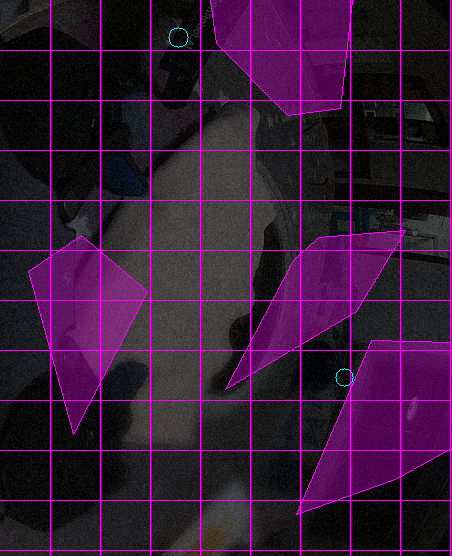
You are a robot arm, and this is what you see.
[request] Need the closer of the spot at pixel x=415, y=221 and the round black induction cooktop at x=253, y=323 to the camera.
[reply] the round black induction cooktop at x=253, y=323
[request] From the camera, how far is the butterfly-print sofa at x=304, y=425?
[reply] about 1.45 m
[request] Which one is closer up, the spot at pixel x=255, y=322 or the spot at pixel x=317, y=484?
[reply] the spot at pixel x=255, y=322
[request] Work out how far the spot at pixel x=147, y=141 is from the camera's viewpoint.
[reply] about 0.16 m
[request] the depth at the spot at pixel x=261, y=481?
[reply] about 1.42 m
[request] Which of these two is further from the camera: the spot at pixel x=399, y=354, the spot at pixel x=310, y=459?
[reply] the spot at pixel x=399, y=354
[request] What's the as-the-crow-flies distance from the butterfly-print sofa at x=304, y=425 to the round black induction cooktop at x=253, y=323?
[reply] about 1.56 m
